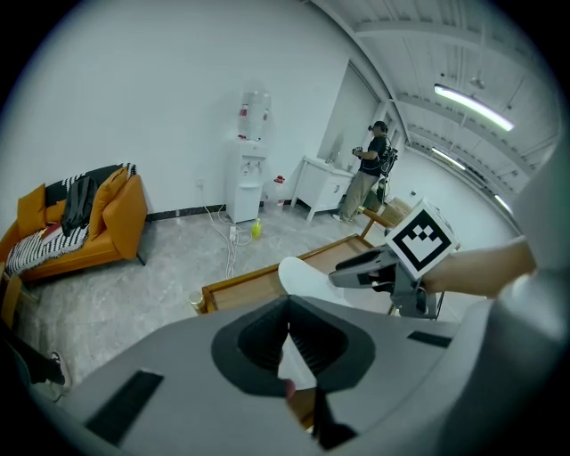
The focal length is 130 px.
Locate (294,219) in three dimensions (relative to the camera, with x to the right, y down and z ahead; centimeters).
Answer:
(13.1, -14.8, 187.1)

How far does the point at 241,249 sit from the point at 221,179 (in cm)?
80.8

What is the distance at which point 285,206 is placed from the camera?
211.4cm

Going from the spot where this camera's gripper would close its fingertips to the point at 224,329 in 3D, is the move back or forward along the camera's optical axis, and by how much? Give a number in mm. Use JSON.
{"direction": "back", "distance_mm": 50}

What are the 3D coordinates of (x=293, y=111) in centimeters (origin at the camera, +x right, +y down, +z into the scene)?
(9.6, -135.0, 123.3)

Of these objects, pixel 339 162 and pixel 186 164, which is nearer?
pixel 186 164

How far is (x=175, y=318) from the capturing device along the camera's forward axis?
0.606m

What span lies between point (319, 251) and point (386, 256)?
0.870 ft

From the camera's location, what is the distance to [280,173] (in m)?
1.708

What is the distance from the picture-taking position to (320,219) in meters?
2.069

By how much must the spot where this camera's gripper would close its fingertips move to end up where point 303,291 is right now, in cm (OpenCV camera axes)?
(3.2, 8.4, 17.1)

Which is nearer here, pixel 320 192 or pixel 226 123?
pixel 226 123

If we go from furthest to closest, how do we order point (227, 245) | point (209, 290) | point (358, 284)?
1. point (227, 245)
2. point (209, 290)
3. point (358, 284)

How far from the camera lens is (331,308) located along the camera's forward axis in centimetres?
8.2

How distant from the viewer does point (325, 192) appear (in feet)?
5.693

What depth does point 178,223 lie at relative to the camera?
3.976 feet

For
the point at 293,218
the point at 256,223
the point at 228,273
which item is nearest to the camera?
the point at 228,273

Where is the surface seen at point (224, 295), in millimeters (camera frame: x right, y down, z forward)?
(-120, 131, 240)

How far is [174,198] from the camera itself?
45.29 inches

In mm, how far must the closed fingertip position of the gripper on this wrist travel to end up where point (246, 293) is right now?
192

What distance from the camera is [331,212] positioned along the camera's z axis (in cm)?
242.9

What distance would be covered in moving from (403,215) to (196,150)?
11.898ft

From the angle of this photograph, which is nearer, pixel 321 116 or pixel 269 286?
pixel 269 286

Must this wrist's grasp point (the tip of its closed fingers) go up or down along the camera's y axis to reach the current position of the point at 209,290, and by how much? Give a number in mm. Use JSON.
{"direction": "down", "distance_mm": 65}

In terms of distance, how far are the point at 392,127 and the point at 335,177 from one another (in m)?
3.130

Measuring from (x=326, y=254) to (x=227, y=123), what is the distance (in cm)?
140.0

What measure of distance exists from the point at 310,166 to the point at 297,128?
20.41 inches
